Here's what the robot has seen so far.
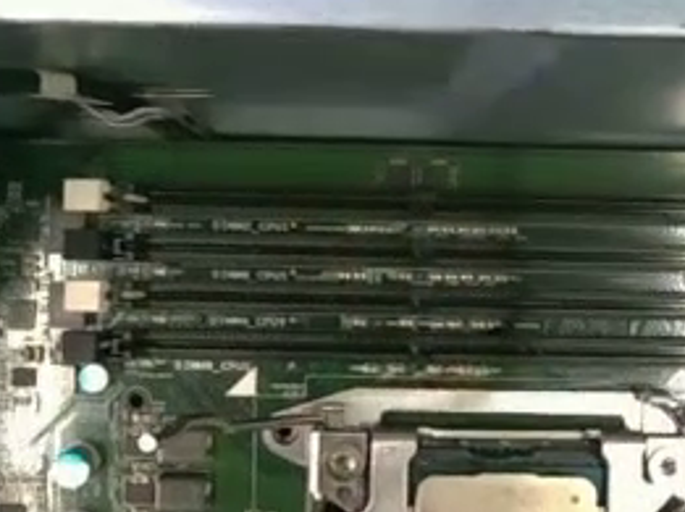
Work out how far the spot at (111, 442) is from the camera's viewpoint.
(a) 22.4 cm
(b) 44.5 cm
a
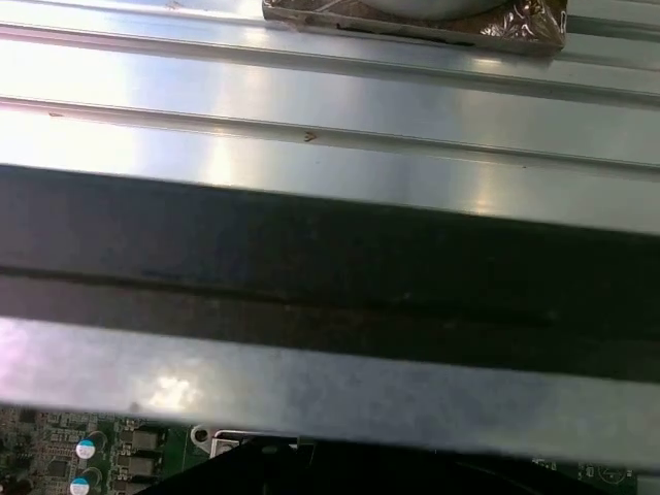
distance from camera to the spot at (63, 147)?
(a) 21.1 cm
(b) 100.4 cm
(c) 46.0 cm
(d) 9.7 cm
a
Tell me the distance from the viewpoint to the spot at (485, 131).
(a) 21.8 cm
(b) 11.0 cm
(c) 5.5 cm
a
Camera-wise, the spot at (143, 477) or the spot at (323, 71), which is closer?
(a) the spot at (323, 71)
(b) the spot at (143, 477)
b
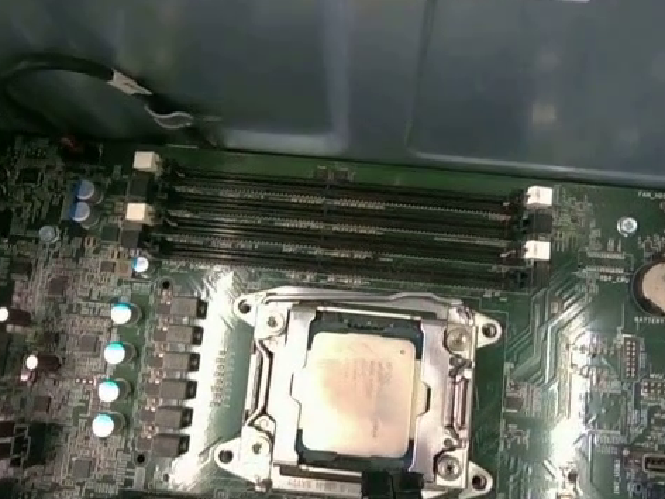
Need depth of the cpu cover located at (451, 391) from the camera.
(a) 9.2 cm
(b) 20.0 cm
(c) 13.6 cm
b
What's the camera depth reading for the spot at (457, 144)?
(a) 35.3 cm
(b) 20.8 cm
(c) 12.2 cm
b
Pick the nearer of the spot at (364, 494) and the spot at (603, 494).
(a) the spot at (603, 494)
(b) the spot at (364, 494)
b
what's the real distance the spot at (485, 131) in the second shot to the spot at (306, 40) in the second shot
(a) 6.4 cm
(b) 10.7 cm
b
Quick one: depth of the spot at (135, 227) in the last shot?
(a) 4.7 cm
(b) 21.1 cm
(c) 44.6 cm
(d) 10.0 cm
b
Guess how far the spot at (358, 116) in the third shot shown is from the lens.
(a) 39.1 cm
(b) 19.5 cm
b
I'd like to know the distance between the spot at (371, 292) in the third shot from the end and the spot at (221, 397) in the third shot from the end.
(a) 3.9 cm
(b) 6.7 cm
a
